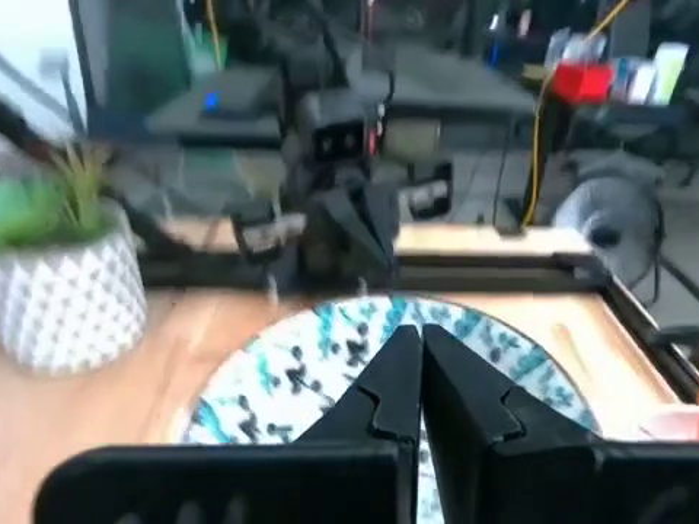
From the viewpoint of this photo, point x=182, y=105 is 111.1 cm away.
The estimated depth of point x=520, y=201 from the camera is 292.3 cm.
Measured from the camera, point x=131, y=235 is 52.2 cm away.
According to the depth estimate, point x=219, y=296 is 58.3 cm from the camera.
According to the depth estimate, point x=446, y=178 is 39.2 cm from the camera.
